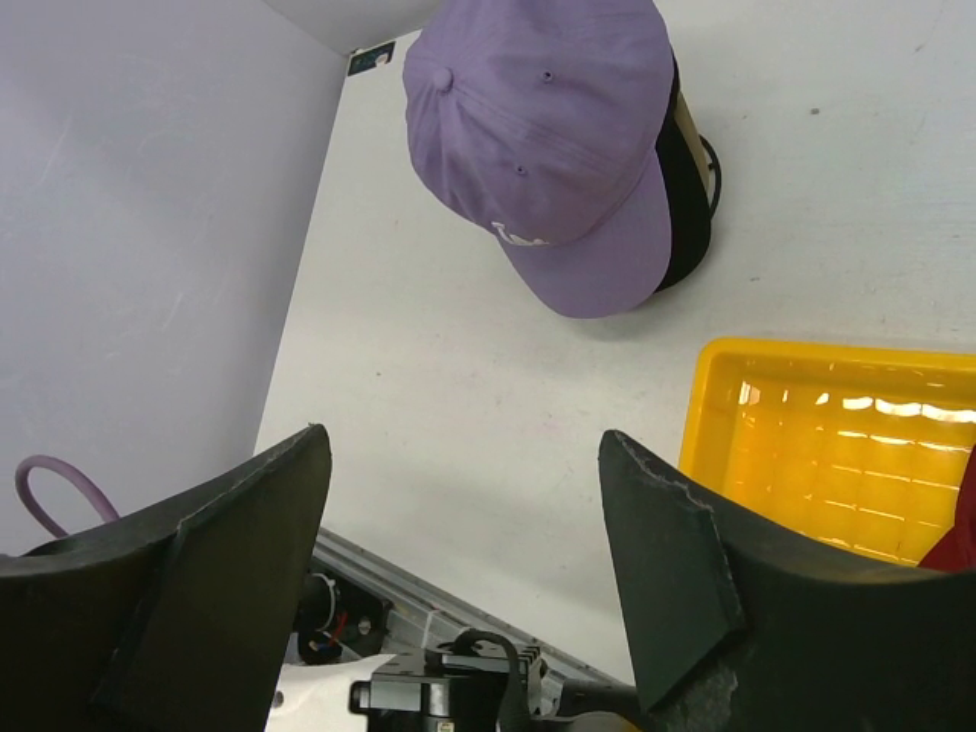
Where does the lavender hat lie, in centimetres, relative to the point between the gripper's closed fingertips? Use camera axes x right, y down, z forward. (3.6, -18.4, 20.9)
